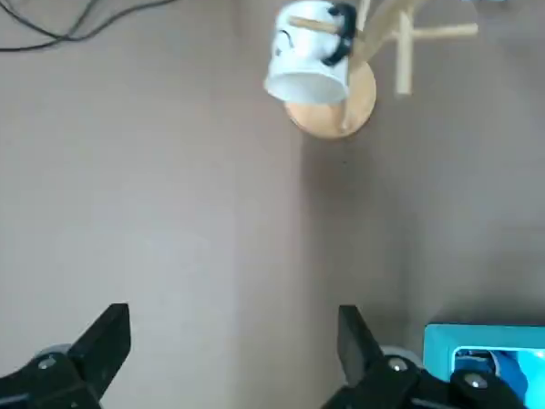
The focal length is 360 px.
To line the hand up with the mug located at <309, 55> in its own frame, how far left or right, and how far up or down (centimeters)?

6.1 right / 16.9 up

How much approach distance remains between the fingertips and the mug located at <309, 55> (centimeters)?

23.5

